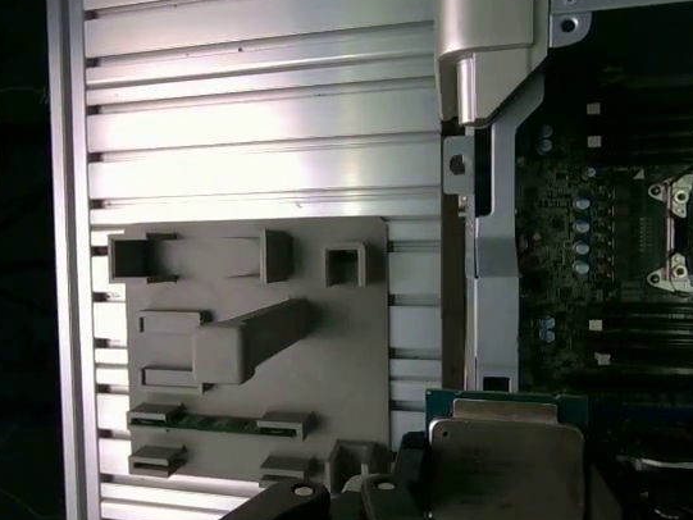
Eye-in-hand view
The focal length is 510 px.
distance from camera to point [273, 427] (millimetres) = 364
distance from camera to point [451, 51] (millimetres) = 202
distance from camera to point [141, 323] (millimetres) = 400
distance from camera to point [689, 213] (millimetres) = 314
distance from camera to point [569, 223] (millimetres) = 329
